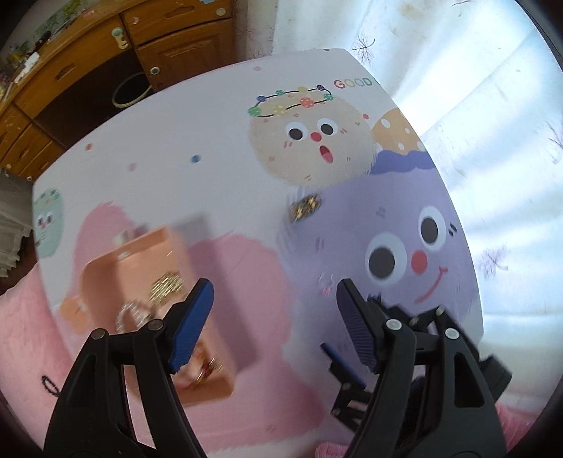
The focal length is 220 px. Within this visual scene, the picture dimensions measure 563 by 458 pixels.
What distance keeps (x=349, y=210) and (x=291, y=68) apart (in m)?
0.248

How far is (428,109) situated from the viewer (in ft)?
0.808

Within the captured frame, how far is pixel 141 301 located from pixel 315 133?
302 mm

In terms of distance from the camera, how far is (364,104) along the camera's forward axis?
29.0 cm

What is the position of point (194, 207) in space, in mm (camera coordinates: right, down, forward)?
(-93, -15, 233)

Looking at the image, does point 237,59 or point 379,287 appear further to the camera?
point 237,59

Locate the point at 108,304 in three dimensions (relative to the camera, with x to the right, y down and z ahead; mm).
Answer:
(-197, 97, 182)

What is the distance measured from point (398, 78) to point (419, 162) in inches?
5.91

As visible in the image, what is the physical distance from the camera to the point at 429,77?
210 millimetres

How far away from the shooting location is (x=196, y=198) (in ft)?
0.772

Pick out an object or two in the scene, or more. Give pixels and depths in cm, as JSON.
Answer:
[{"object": "tray", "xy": [106, 268], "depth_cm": 19.3}]

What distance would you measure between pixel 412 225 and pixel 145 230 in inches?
13.60

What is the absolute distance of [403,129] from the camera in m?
0.290

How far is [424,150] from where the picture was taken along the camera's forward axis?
0.288 metres

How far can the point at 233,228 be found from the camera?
234mm

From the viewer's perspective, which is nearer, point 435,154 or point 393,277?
point 393,277

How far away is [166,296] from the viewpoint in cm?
20.6

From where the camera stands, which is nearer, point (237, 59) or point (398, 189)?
point (398, 189)
